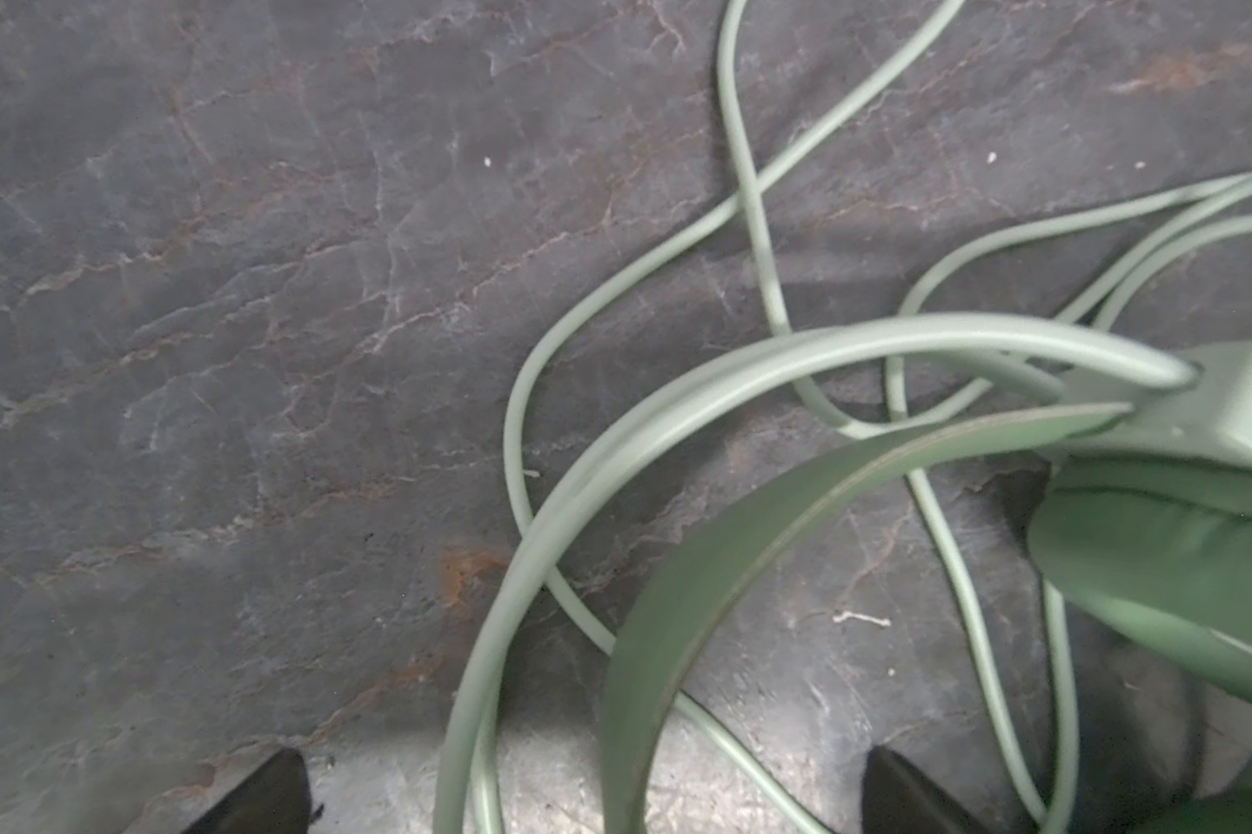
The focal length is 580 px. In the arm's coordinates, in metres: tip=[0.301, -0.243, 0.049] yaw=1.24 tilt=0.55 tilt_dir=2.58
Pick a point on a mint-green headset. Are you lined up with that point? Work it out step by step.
Mint-green headset: pixel (1229, 525)
Going straight down, the gripper lands at: (556, 685)
Offset right in the picture: about 0.102 m
Offset up in the picture: about 0.037 m
Picture right, in the arm's axes = (cos(yaw), sin(yaw)) = (cos(1.24), sin(1.24)) = (0.325, 0.946)
Picture up, in the arm's axes = (-sin(yaw), cos(yaw)) = (-0.946, 0.325)
Move = offset right * picture right + offset up * picture up = 0.102 * (0.325, 0.946) + 0.037 * (-0.946, 0.325) = (-0.002, 0.109) m
Goal = tip + move = (0.301, -0.243) + (-0.002, 0.109) = (0.299, -0.134) m
Distance to move = sqrt((-0.002)^2 + 0.109^2) = 0.109 m
Lined up (within 0.02 m)? 0.109 >= 0.02, so no
